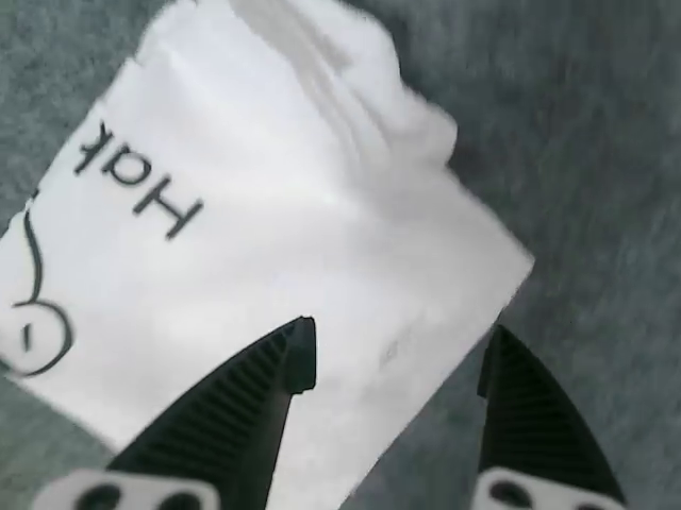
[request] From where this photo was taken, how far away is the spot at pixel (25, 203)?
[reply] 17.8 centimeters or so.
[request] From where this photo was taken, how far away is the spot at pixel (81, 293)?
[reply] 18.5 centimeters or so.
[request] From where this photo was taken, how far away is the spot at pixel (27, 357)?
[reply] 18.8 centimeters or so.
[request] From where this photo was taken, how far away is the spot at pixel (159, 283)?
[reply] 18.5 centimeters or so.
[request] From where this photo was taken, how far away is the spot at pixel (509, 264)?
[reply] 18.5 centimeters or so.
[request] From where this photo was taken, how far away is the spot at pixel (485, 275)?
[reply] 18.6 centimeters or so.
